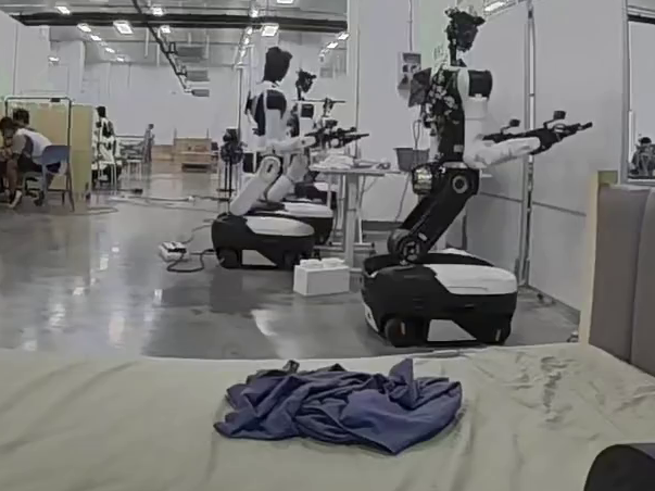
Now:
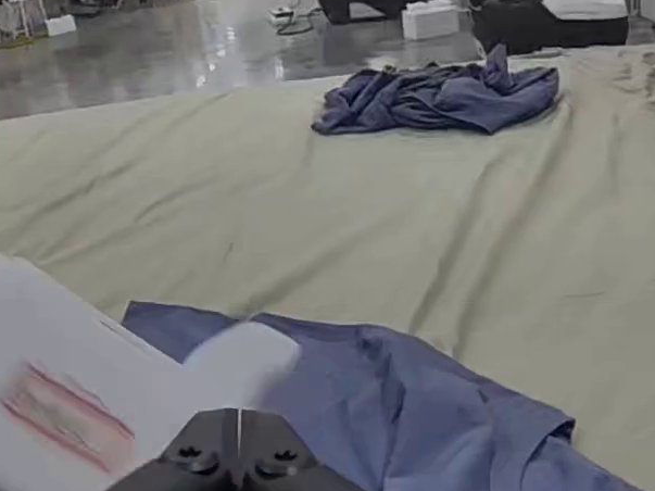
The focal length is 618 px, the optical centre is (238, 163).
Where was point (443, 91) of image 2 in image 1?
[350, 406]
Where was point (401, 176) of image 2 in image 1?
out of view
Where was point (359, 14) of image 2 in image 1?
[250, 261]
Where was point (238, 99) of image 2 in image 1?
[138, 373]
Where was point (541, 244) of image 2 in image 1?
out of view
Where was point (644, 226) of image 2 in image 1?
out of view
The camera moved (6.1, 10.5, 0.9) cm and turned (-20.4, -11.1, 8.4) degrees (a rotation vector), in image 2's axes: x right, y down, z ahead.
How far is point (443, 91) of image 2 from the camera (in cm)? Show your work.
Match in image 1: (350, 406)
Lens distortion: too large to triangulate
Depth ≈ 81.7 cm
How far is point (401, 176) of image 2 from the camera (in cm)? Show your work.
Match in image 1: out of view, so can't triangulate
Depth ≈ 69.3 cm
